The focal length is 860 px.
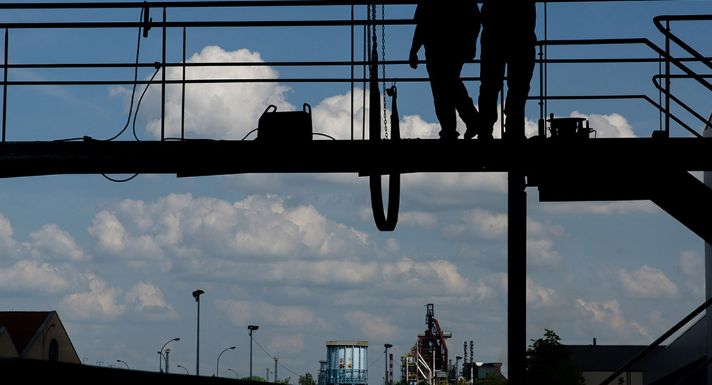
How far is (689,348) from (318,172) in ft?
40.8

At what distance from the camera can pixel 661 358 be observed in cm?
2266

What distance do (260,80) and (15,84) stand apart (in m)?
2.93

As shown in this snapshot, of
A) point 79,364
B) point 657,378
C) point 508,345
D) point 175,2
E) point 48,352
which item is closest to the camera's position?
point 79,364

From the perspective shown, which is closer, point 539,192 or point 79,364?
point 79,364

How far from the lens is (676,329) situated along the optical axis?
35.5 ft

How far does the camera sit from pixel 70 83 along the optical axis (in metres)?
10.3

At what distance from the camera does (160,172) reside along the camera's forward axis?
8945 millimetres

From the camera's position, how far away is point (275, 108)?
356 inches

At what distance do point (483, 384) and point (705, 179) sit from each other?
207 feet

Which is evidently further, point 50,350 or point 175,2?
point 50,350

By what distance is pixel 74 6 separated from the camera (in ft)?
32.8

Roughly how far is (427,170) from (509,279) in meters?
1.32

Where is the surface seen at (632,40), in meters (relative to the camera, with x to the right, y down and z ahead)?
(3.30, -1.81, 10.28)

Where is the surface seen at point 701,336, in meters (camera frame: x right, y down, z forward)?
(6.74, 2.81, 16.81)

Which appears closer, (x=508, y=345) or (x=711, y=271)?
(x=508, y=345)

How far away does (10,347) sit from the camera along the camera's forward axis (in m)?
54.5

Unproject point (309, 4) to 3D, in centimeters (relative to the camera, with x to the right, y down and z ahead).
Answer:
(-51, -207, 951)

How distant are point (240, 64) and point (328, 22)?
4.14 feet

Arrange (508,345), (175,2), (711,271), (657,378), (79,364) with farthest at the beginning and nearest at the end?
(657,378)
(711,271)
(175,2)
(508,345)
(79,364)

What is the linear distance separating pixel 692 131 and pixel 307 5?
507cm

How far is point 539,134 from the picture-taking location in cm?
922

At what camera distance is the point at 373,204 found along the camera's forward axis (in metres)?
8.84
